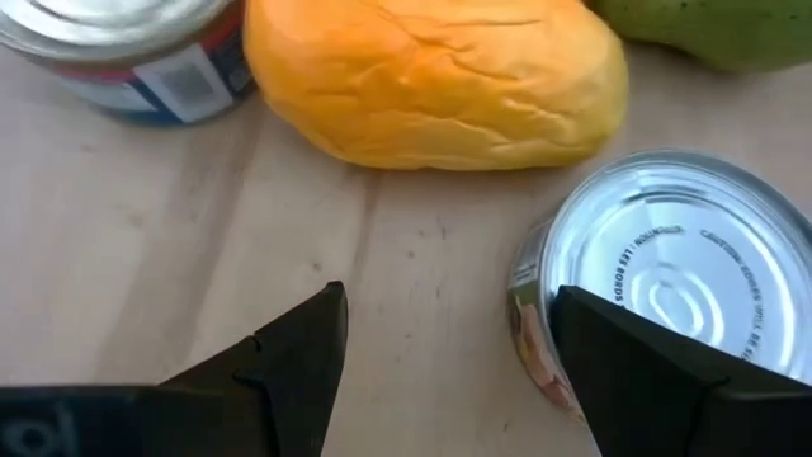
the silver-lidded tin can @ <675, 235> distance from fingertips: 0.072 meters
